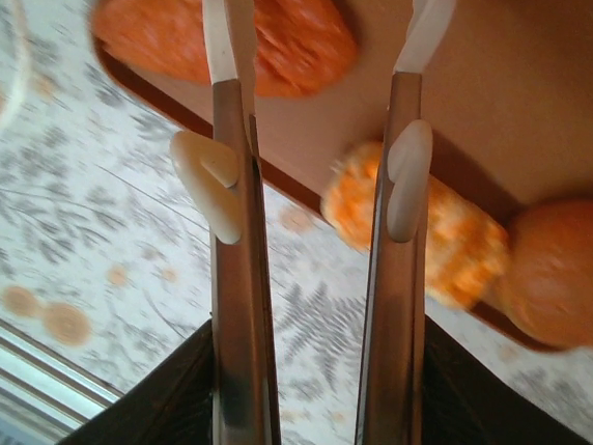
- Suppose a fan blew on the golden striped pastry from the side that faces the centre of the picture. Which way would it get pushed, left or right?
- Right.
- Fill the blank with right or left so the sentence is incorrect for the camera view: 'The gripper is not to the ___ of the golden striped pastry.'
- Left.
